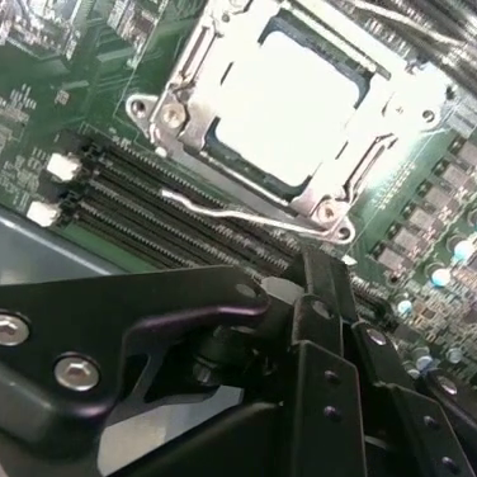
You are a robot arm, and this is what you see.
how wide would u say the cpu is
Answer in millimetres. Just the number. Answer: 45
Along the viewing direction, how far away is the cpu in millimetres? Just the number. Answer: 183
